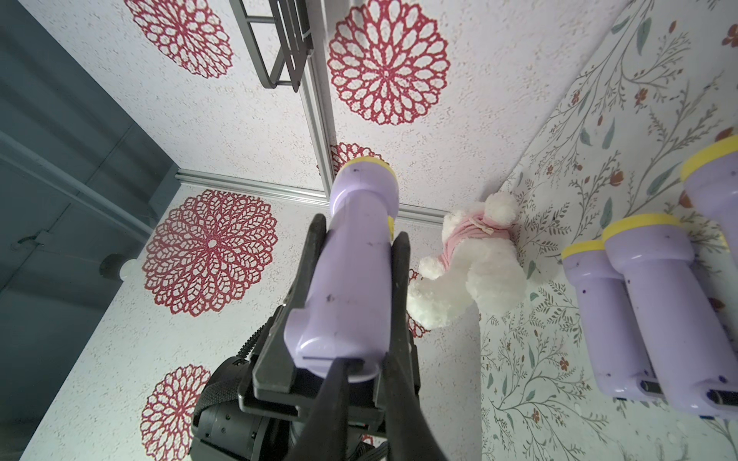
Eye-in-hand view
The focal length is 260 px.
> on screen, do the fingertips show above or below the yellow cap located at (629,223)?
below
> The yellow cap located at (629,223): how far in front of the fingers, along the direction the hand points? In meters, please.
0.120
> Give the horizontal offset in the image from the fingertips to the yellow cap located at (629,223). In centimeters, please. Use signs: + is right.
+20.5
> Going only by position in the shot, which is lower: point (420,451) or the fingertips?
point (420,451)
